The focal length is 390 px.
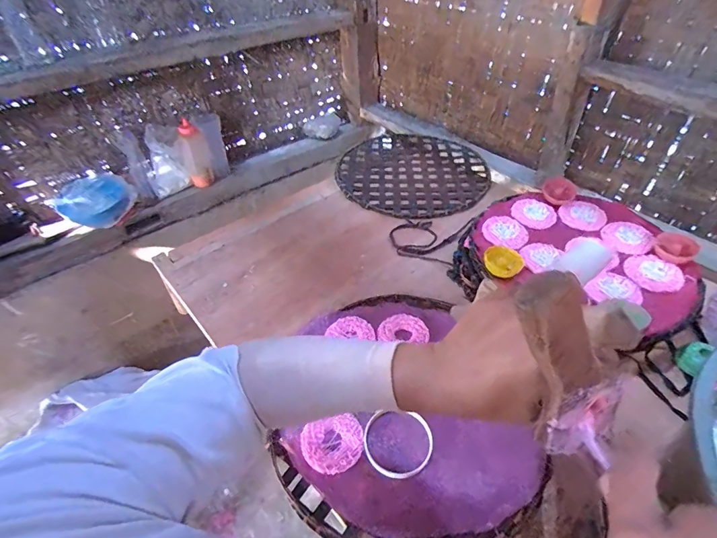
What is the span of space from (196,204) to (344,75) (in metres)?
0.690

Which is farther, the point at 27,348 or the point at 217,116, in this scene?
the point at 217,116

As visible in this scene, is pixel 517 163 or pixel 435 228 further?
pixel 517 163

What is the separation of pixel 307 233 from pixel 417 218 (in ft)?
0.810

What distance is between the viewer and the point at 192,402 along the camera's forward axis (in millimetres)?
297

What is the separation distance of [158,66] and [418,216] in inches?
30.40

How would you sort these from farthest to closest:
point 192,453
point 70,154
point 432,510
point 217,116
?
point 217,116 → point 70,154 → point 432,510 → point 192,453

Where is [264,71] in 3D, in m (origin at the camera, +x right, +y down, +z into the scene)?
(-0.292, -0.615, 1.218)

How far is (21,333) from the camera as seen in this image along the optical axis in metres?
1.003

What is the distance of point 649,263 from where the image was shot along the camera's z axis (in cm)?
64.3

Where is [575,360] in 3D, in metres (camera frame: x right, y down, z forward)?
(0.112, 0.048, 0.203)

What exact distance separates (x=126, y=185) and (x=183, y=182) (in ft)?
0.468

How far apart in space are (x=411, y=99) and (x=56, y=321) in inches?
49.26

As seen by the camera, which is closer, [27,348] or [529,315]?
[529,315]

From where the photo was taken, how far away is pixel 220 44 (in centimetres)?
103.8

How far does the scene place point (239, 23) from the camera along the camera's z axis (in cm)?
114.5

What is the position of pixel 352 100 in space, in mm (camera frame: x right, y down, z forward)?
(-23, -614, 1427)

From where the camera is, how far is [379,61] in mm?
1345

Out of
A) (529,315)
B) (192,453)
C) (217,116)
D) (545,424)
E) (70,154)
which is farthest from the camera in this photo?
(217,116)

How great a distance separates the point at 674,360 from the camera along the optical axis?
606 mm

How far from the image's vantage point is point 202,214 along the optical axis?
1169mm

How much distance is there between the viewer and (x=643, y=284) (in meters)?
0.623

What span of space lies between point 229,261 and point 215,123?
64.5 cm
